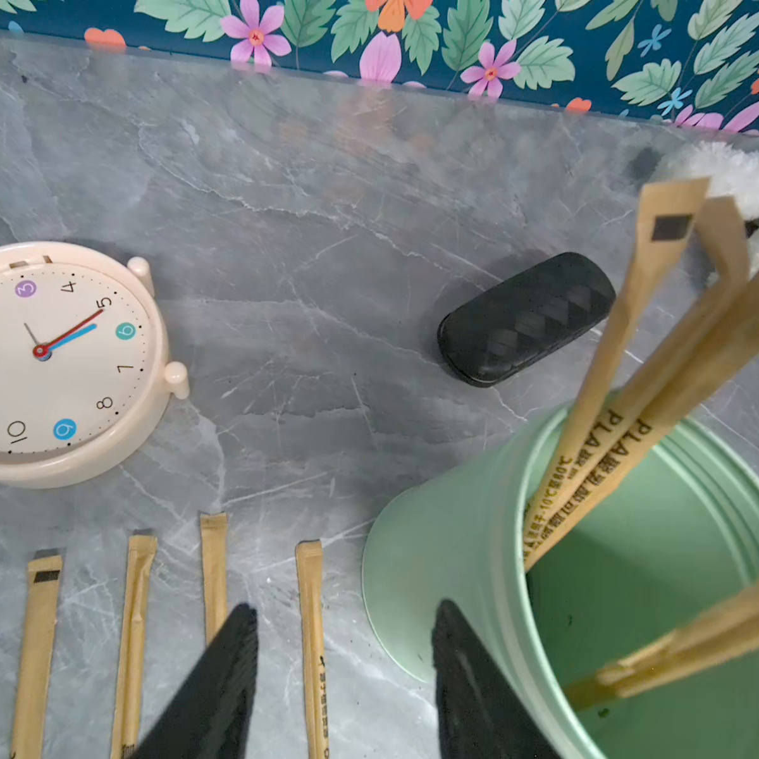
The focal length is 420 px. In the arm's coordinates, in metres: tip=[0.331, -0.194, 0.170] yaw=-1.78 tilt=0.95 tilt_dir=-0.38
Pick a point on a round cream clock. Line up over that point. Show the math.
Round cream clock: pixel (33, 360)
Going straight down, the gripper lands at: (285, 611)
Gap right in the picture ≈ -0.142 m
Gap up in the picture ≈ 0.111 m
Picture right, in the arm's axes = (cos(yaw), sin(yaw)) = (cos(-1.78), sin(-1.78)) = (-0.208, -0.978)
Picture up, in the arm's axes = (-sin(yaw), cos(yaw)) = (0.978, -0.208)
Move = gap right × picture right + gap up × picture up = -0.142 × (-0.208, -0.978) + 0.111 × (0.978, -0.208) = (0.138, 0.116) m
New position = tip + move = (0.331, -0.194) + (0.138, 0.116) = (0.469, -0.078) m
Distance to move = √(0.138² + 0.116²) = 0.180 m
Lined up before moving (within 0.02 m)? 0.180 ≥ 0.02, so no
